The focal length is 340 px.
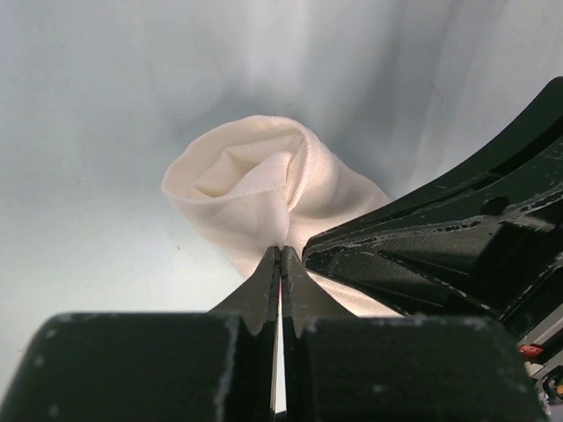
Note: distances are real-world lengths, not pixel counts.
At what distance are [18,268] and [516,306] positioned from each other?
0.21m

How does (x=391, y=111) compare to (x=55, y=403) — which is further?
(x=391, y=111)

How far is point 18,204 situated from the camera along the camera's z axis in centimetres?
13.9

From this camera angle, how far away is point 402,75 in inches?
6.98

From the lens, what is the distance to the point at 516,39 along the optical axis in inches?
7.59

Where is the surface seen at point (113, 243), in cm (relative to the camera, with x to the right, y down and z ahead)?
(-8.1, 1.6, 16.2)

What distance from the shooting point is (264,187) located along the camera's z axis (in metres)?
0.14

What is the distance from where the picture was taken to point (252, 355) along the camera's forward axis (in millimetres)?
45

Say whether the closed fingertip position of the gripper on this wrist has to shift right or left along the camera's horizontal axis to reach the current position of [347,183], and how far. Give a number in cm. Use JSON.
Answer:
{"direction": "right", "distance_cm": 3.3}

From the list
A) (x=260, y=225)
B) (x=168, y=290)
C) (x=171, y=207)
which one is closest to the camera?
(x=260, y=225)

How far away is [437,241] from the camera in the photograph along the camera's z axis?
0.419 feet

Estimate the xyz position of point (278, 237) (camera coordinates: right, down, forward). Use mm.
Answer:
(-2, 12, 143)

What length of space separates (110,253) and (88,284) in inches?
0.81

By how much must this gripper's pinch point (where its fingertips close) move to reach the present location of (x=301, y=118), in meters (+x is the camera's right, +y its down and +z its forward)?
(0.011, -0.062, 0.018)

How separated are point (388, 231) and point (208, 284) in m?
0.11

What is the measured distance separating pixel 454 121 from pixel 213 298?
0.585 feet

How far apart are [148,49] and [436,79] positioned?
148 mm

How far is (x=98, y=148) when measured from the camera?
14.0 centimetres

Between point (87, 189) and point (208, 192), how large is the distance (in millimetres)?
53

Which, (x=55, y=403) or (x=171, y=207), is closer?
(x=55, y=403)

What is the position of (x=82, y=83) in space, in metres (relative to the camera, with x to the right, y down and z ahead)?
(-0.076, -0.047, 0.128)

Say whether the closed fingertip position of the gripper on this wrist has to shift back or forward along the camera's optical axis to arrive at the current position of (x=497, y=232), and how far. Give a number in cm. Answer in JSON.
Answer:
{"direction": "back", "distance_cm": 3.1}

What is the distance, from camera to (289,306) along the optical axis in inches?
3.28

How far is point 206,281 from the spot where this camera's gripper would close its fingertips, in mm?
63

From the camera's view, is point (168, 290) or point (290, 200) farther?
point (168, 290)

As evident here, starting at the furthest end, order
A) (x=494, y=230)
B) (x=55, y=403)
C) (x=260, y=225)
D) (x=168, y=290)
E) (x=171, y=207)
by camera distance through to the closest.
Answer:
(x=168, y=290), (x=171, y=207), (x=260, y=225), (x=494, y=230), (x=55, y=403)

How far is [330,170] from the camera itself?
15.0 cm
